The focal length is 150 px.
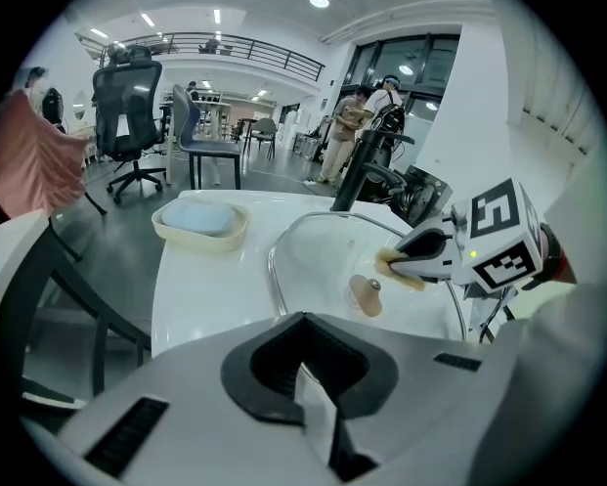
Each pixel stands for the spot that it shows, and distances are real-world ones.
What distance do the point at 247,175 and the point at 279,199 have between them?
1726mm

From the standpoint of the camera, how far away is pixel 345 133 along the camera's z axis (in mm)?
1816

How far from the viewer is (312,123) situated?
3.907 meters

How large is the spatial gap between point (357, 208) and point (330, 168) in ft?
7.203

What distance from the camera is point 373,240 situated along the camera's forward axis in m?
0.307

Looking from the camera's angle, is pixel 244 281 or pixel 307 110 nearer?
pixel 244 281

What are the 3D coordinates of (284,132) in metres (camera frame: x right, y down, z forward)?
(-0.565, -3.448, 3.942)

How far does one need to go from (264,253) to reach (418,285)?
224mm

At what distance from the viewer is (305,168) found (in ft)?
8.967

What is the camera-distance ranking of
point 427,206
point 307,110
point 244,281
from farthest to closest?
point 307,110, point 427,206, point 244,281

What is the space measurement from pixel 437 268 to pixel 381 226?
170mm

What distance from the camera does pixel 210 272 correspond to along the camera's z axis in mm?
123

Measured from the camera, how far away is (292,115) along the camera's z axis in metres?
3.805

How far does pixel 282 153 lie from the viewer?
132.72 inches

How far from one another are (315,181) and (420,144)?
2133 mm

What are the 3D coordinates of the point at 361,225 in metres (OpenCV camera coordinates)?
(0.123, -0.038, 0.302)

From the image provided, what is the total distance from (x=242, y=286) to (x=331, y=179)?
2557 mm

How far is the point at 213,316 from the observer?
0.097 m

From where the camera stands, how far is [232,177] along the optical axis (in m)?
1.455

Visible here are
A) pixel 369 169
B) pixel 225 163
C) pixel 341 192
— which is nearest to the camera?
pixel 369 169

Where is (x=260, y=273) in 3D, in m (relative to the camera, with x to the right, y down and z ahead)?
(-0.043, 0.030, 0.141)

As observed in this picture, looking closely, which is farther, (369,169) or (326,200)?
(326,200)

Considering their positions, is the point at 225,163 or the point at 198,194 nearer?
the point at 198,194
